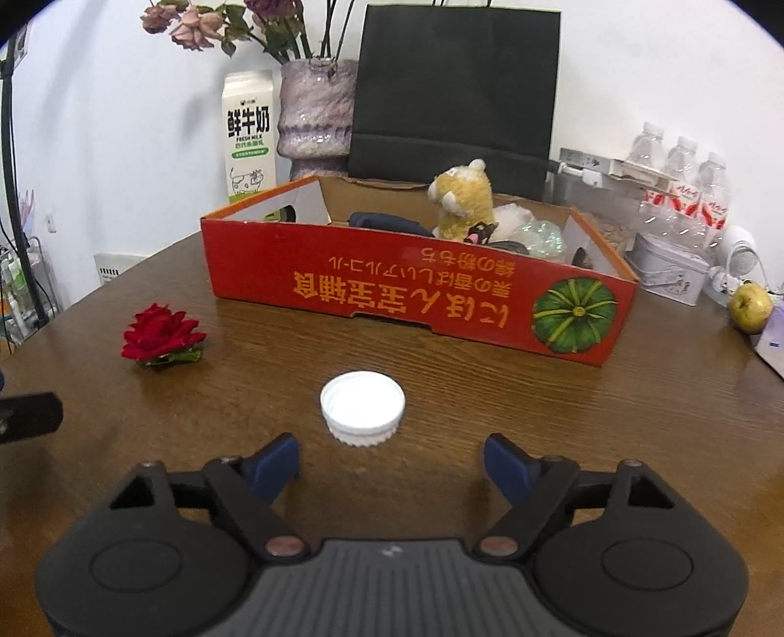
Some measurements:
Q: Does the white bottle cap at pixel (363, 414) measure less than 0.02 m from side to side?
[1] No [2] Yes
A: [1]
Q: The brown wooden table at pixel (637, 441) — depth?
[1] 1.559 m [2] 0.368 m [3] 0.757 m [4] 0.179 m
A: [4]
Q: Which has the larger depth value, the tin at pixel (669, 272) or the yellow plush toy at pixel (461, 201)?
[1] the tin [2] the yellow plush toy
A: [1]
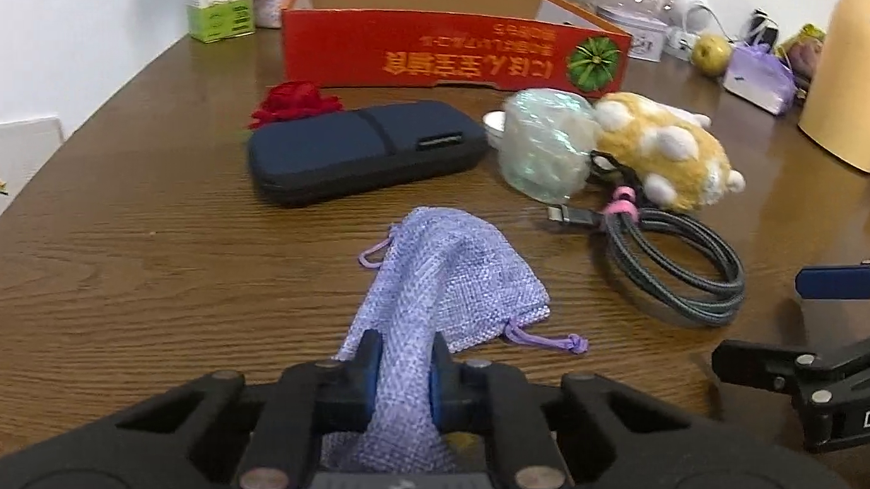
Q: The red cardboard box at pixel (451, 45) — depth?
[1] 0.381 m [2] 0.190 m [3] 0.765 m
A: [1]
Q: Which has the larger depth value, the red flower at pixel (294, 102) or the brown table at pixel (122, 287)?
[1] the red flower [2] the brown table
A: [1]
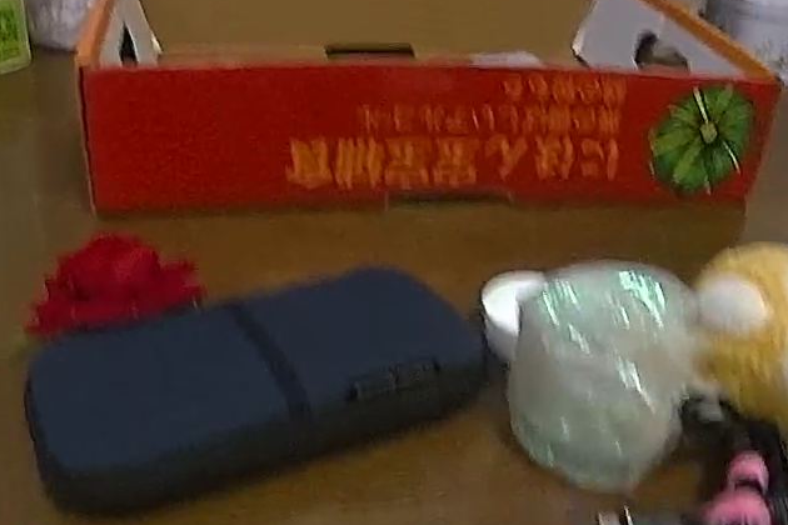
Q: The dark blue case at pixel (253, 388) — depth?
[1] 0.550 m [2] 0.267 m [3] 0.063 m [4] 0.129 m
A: [2]
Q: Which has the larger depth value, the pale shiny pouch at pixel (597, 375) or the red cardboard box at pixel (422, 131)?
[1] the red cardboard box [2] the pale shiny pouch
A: [1]
